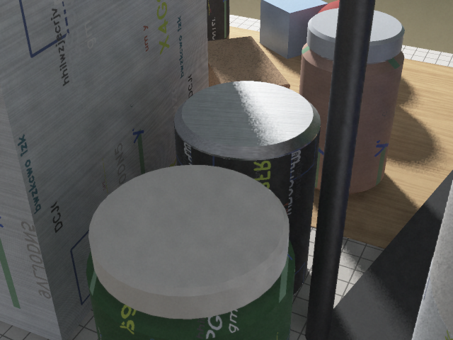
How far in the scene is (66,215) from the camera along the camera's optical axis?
0.300m

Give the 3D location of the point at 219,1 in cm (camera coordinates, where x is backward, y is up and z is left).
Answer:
(-59.0, 16.2, 0.7)

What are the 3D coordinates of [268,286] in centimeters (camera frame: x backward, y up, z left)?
(-22.0, -4.2, -1.5)

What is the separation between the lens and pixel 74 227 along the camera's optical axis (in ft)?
1.015

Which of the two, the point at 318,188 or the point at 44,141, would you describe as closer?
the point at 44,141

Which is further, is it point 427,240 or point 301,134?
point 427,240

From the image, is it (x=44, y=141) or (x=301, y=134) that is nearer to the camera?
(x=44, y=141)

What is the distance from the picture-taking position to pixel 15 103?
0.811 feet

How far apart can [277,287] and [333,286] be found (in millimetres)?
82

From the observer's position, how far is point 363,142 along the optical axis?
400mm

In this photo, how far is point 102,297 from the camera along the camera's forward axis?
22.5 centimetres

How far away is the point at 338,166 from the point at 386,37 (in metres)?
0.143

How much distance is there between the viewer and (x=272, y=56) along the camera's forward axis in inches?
24.40

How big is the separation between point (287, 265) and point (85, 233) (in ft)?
0.422

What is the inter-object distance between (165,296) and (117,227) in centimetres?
3.8

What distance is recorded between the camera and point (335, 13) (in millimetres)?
400

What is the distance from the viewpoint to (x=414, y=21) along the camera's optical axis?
2.986 meters

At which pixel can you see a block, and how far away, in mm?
(287,24), 596 mm
